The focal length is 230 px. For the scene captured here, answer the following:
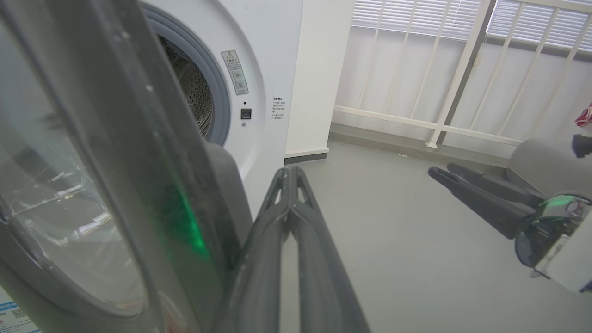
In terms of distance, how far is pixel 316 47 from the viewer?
1.117 metres

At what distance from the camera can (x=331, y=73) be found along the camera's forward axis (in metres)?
1.228

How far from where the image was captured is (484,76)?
1.536 meters

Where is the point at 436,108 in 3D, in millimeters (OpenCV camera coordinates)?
(1097, -392, 1728)

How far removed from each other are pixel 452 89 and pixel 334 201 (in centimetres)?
131.1

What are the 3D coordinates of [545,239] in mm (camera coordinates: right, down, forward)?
(181, 58, 153)

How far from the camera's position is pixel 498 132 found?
1.649 m

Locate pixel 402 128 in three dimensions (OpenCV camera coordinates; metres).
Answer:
(0.893, -0.261, 1.878)

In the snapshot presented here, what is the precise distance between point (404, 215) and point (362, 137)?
2.930 feet

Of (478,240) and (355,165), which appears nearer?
(478,240)

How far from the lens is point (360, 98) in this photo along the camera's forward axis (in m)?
1.883

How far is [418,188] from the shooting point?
4.183ft

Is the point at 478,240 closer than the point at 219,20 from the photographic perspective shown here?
No

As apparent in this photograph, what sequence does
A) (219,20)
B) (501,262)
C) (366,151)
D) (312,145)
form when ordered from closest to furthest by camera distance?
1. (219,20)
2. (501,262)
3. (312,145)
4. (366,151)

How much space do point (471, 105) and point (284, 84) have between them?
178.7cm

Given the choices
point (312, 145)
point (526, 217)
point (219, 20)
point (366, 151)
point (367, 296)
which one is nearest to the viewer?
point (526, 217)

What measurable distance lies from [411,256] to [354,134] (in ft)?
3.914

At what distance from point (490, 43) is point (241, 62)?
72.51 inches

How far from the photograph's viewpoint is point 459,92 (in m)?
1.629

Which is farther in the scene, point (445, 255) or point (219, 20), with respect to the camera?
point (445, 255)

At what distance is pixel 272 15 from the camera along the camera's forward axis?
0.401 metres

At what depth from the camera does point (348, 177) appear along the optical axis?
130.3cm

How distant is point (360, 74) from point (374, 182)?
38.40 inches
